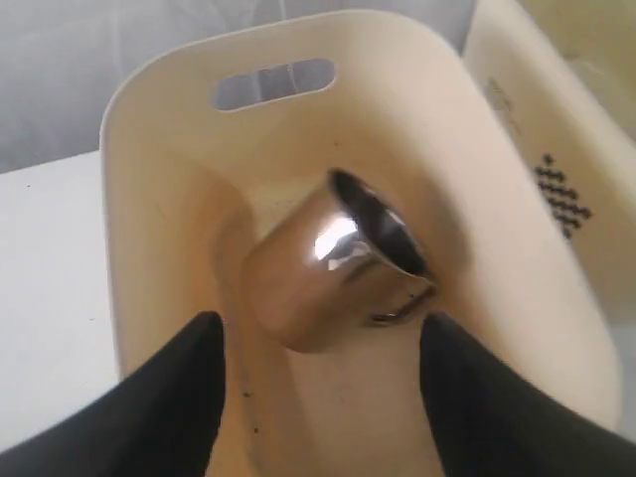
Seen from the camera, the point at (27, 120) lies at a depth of 44.0 centimeters.
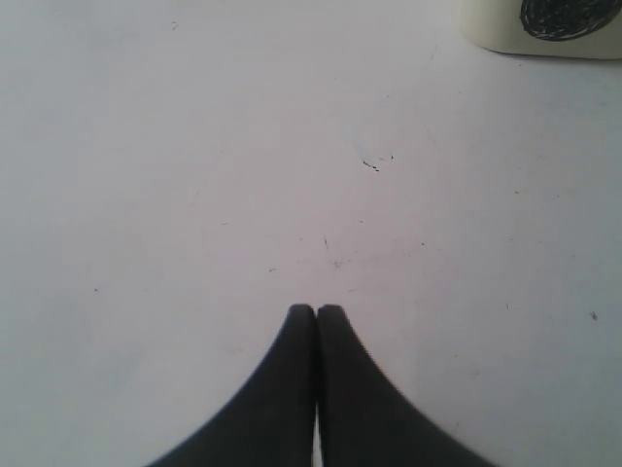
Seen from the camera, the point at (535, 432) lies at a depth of 20.2 centimeters.
